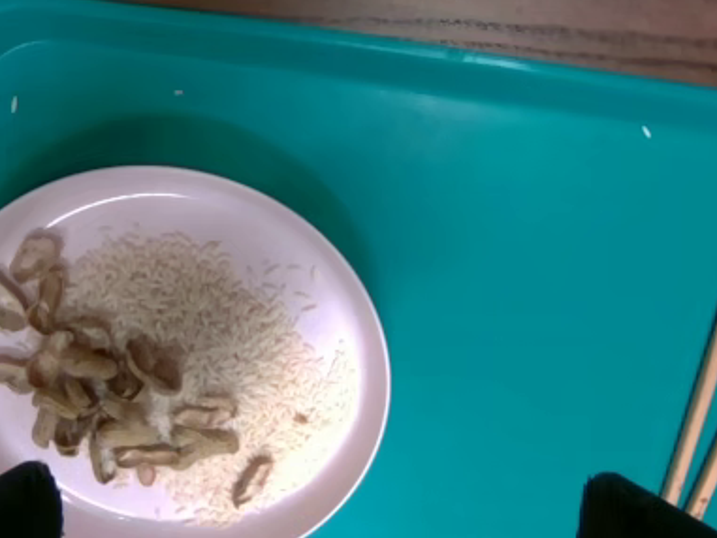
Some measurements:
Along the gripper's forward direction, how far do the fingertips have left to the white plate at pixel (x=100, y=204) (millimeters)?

About 153 millimeters.

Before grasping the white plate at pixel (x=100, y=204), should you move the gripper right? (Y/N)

N.

